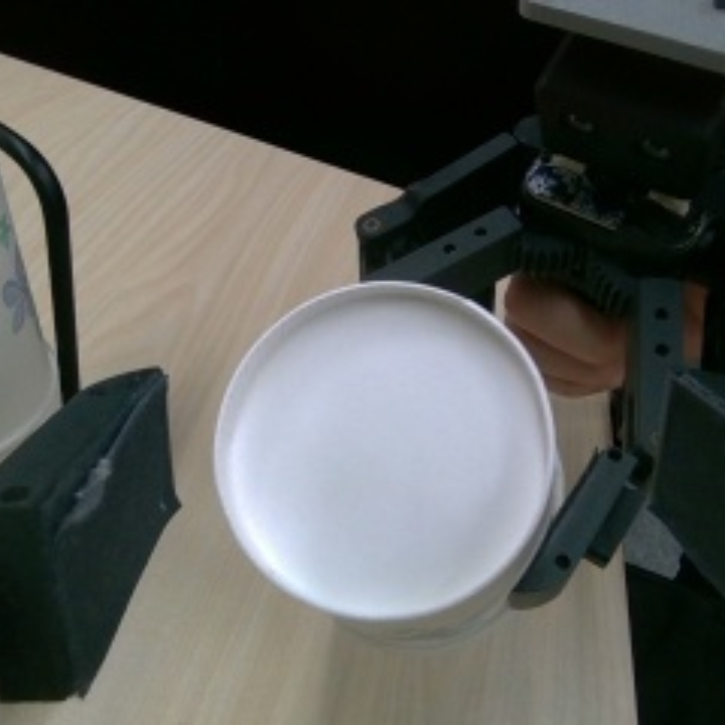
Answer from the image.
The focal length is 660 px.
I'm curious how wide the cup at [388, 457] is. -> 0.053m
